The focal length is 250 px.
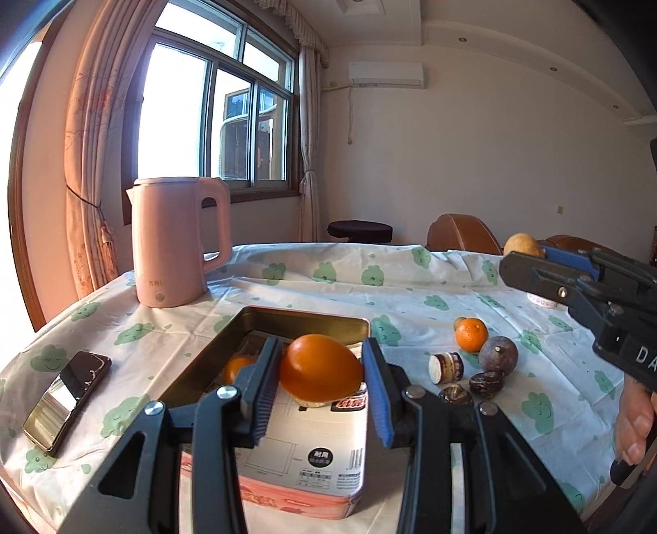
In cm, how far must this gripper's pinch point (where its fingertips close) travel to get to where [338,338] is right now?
16.2

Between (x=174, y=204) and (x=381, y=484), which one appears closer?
(x=381, y=484)

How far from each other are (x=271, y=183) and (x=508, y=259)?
2.206 metres

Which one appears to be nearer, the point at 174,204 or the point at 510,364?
the point at 510,364

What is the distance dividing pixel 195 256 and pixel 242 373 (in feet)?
1.186

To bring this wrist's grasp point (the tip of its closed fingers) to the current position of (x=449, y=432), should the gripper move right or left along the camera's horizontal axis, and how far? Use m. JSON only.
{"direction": "right", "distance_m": 0.037}

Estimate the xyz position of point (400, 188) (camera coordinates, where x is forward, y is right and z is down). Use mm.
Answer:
(2381, 811, -953)

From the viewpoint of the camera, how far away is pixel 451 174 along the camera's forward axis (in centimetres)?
214.6

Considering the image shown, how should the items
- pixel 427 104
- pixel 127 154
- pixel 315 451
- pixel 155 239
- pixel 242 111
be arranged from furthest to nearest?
pixel 427 104 → pixel 242 111 → pixel 127 154 → pixel 155 239 → pixel 315 451

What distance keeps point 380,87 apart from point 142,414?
116.89 inches

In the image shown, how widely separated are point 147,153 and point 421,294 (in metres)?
1.335

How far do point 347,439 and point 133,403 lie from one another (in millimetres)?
204

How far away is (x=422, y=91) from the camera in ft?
6.266

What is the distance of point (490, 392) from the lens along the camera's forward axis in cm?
18.9

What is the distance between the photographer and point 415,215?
242.4 centimetres

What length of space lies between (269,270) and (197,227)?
158 mm

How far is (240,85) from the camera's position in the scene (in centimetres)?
141.5

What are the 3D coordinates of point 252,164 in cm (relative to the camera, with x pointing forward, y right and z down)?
(173.9, -53.0, -90.3)

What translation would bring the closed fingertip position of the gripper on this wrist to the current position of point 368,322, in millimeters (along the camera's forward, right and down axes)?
(133, 50, 9)

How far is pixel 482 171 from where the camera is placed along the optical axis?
2.005 m

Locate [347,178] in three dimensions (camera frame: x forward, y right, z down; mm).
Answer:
(2521, 279, -1097)

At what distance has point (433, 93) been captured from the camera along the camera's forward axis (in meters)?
1.877

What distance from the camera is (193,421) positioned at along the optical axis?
66mm

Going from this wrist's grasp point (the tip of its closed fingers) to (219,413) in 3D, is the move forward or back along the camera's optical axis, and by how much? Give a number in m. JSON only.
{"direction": "back", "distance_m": 0.066}

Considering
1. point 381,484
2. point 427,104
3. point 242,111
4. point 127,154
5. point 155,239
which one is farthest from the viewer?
point 427,104

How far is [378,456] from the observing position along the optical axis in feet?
0.512
